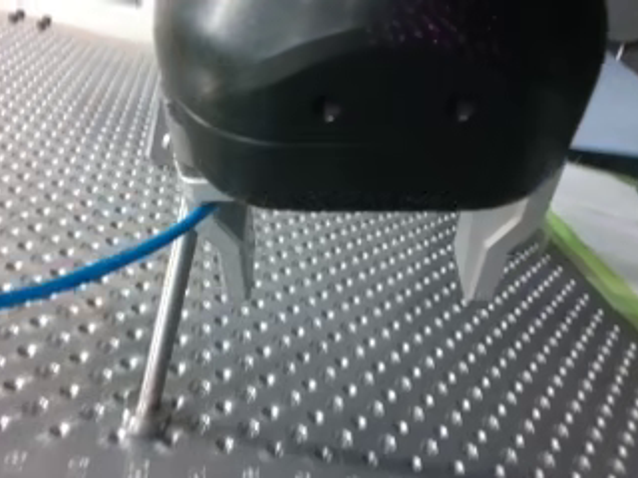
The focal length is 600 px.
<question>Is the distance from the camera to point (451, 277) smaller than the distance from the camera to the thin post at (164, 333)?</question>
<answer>no</answer>
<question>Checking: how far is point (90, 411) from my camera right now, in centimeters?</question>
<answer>22.7 cm</answer>
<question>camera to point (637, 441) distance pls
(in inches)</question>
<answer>12.3 in</answer>
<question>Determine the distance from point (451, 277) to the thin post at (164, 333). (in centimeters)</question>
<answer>25.8 cm</answer>
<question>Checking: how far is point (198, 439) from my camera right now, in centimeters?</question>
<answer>22.8 cm</answer>
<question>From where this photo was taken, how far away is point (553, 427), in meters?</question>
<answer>0.302 m</answer>
